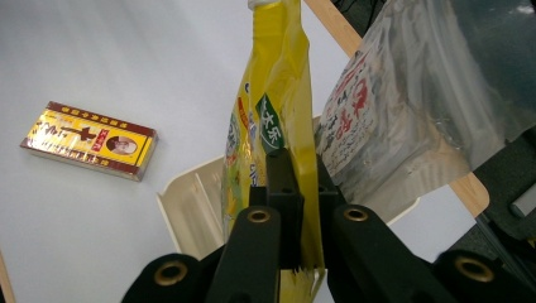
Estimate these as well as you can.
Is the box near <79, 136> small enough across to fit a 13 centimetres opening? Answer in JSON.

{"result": true}

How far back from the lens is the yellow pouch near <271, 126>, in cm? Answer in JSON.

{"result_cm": 11.8}

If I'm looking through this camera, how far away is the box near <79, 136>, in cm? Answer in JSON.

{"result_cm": 30.0}

